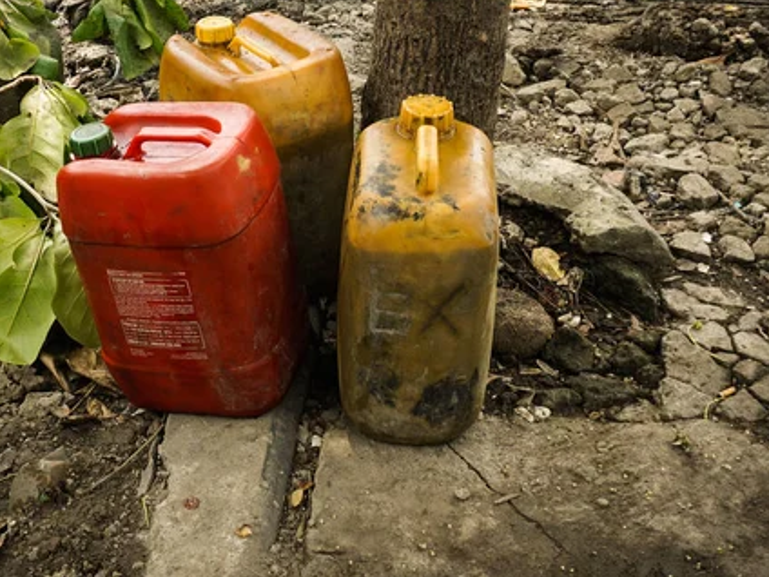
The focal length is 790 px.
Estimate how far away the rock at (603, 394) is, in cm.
220.9
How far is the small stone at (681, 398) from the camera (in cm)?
215.4
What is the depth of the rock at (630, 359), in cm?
227.9
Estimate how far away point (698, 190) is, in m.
2.846
